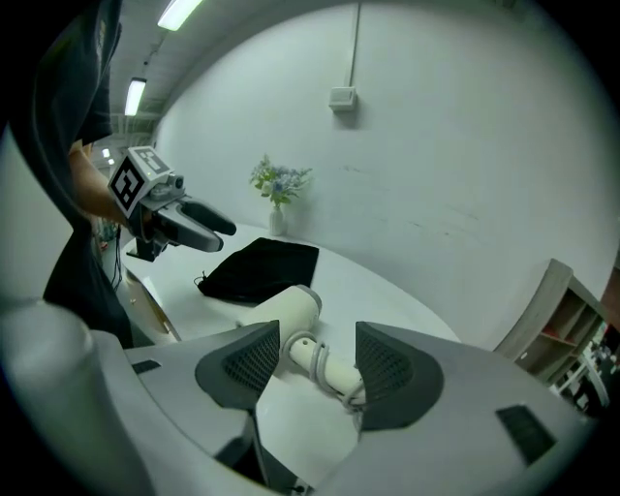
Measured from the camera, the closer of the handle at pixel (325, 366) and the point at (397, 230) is the handle at pixel (325, 366).
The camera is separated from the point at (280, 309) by 19 cm.
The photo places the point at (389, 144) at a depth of 40 cm.
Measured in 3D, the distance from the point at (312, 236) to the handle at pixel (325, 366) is 52 cm.
